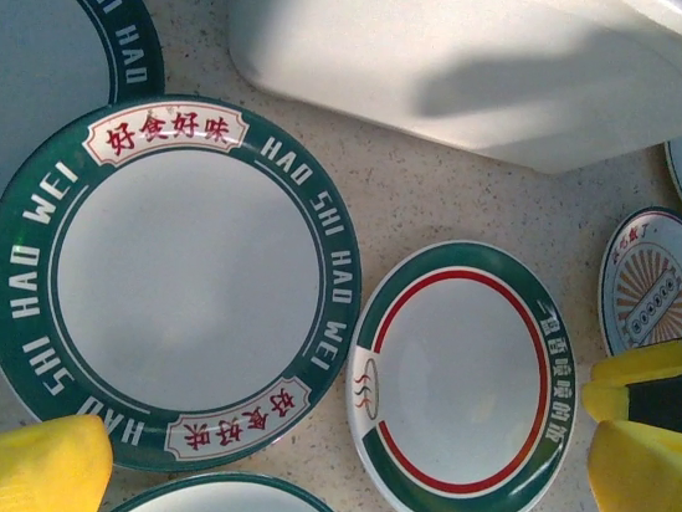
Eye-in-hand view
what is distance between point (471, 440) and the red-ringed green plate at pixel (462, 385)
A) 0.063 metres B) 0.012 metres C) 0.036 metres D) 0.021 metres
C) 0.036 metres
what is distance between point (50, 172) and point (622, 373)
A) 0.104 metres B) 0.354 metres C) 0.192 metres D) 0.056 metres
B) 0.354 metres
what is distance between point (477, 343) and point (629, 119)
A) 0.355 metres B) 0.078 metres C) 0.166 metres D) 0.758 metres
C) 0.166 metres
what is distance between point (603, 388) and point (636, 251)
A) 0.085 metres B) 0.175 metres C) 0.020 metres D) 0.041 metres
B) 0.175 metres
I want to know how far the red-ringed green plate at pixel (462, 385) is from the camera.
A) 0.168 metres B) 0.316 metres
B) 0.316 metres
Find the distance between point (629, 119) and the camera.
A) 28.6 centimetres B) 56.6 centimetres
A) 28.6 centimetres
